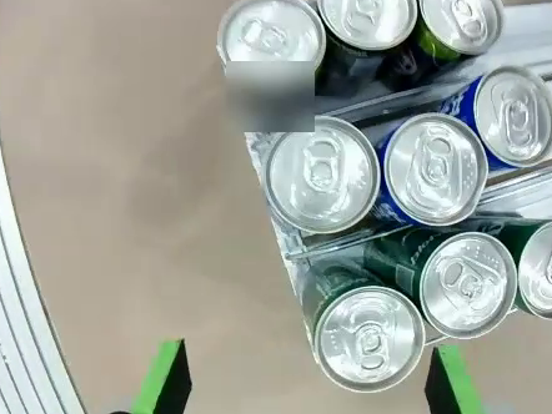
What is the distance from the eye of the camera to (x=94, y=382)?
0.337 m

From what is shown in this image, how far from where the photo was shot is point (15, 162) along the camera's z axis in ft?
1.104

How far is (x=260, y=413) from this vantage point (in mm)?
337

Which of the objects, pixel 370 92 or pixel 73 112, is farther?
pixel 73 112

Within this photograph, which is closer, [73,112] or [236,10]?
[236,10]

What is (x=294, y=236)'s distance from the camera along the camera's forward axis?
1.077 ft

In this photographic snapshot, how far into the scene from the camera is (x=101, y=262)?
0.337 meters

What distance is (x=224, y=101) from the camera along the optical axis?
0.336m

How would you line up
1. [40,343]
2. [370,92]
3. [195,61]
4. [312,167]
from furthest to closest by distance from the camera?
[40,343], [195,61], [370,92], [312,167]

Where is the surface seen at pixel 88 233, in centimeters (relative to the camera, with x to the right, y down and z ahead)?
(-15.0, 2.0, 33.7)

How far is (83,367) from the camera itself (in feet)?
1.107

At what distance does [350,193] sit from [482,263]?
2.86 inches

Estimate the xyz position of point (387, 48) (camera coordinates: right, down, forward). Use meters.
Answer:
(0.054, -0.079, 0.208)

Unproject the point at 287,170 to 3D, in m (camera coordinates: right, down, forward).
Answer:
(0.005, -0.016, 0.194)

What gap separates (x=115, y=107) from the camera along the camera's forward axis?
1.103ft

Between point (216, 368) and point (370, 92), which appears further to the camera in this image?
point (216, 368)

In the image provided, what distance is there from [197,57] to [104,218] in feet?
0.478

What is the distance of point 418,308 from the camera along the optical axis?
0.200 meters

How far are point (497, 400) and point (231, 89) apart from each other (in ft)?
1.139

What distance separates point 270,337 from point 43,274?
0.196m

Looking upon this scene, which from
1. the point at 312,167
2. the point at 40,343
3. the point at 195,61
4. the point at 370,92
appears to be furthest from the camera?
the point at 40,343

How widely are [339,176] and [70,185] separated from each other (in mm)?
241

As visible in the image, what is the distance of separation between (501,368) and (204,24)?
38.0 cm
